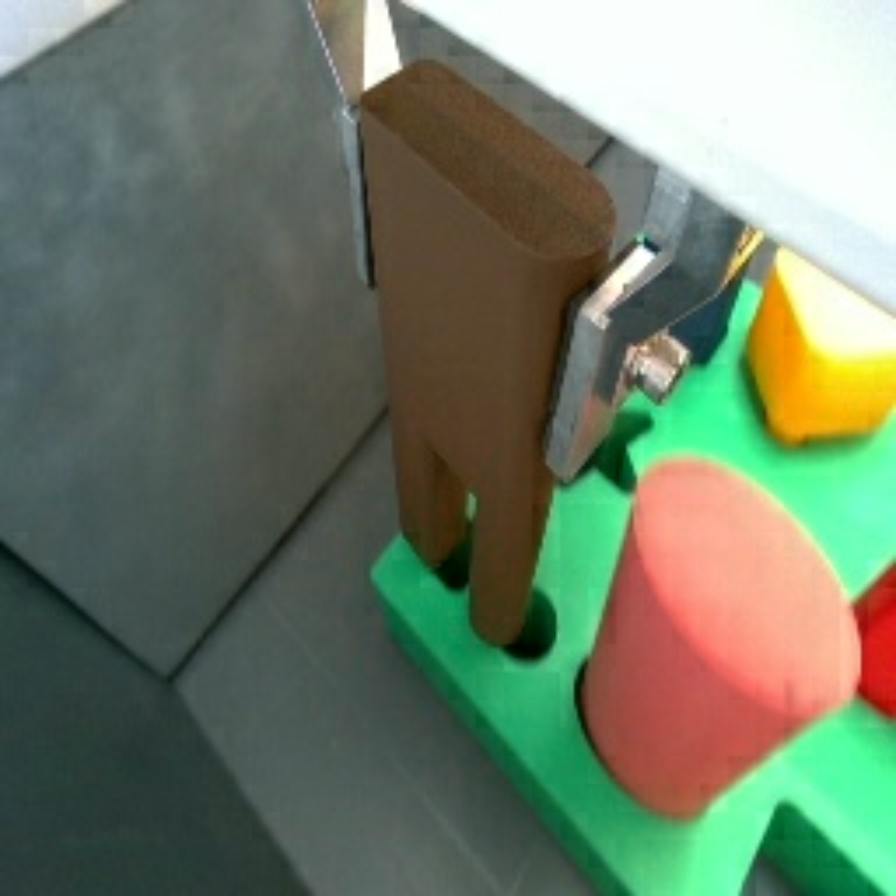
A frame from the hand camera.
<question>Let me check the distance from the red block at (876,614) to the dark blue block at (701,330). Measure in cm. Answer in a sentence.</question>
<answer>A string stretched from the red block at (876,614) to the dark blue block at (701,330) would measure 11.9 cm.</answer>
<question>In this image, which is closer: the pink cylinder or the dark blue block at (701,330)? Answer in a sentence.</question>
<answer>In the comparison between the pink cylinder and the dark blue block at (701,330), the closer to the camera is the pink cylinder.</answer>
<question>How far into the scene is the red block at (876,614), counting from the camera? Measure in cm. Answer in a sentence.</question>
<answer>The image puts the red block at (876,614) at a depth of 18.2 cm.</answer>
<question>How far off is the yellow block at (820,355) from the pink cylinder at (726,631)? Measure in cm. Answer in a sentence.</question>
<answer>A straight line from the pink cylinder at (726,631) to the yellow block at (820,355) would be 14.2 cm long.</answer>
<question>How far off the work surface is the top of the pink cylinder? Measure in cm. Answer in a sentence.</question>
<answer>The top of the pink cylinder is 15.1 cm above the work surface.</answer>
